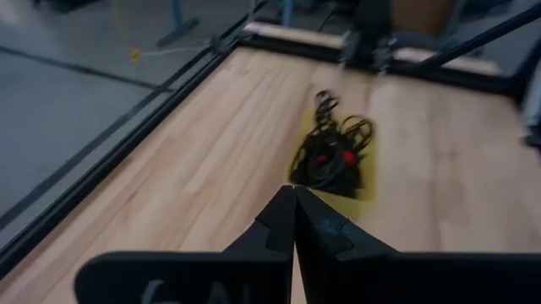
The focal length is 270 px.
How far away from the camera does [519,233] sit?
0.393 meters

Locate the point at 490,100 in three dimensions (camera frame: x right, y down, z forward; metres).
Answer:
(0.527, -0.130, 0.653)

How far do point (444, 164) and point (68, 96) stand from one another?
2.449m

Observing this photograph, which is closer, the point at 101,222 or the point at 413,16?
the point at 101,222

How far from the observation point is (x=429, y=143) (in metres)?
0.533

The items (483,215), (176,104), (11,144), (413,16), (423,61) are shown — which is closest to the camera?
(483,215)

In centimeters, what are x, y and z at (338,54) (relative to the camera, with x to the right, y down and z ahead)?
(19.3, -29.3, 79.7)

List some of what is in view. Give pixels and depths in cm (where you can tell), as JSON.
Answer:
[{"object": "bin", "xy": [369, 181], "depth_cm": 44.5}, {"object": "cables", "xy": [331, 152]}]

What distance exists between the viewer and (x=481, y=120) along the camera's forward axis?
598 millimetres

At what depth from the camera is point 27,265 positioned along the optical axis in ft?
1.139

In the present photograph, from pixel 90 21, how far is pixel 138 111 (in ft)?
6.501

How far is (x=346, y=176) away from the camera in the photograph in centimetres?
39.4

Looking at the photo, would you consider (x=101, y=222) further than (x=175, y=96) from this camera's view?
No

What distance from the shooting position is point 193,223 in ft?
1.295

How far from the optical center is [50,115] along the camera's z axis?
1.878 m

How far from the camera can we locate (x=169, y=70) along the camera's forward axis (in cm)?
234.3

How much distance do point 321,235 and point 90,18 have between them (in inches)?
158.78

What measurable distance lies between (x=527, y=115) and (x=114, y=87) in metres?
2.415
